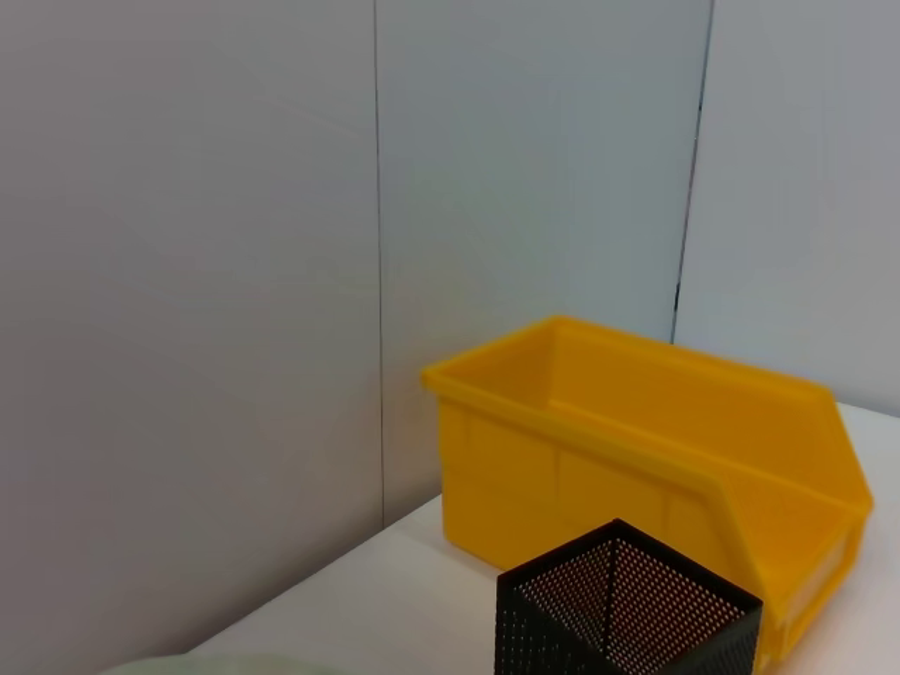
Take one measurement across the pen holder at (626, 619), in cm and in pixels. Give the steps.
Actual size ≈ 9.5 cm
Edge pixels: (497, 597), (754, 597)
Size in the image = 754 - 497 = 257 px
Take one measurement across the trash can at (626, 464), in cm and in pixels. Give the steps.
Actual size ≈ 25.6 cm
Edge pixels: (423, 381), (855, 557)
Size in the image = sqrt((855 - 423)^2 + (557 - 381)^2) = 466 px
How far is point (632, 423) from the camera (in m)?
0.559
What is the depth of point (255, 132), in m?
0.422
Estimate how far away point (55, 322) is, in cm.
37.0
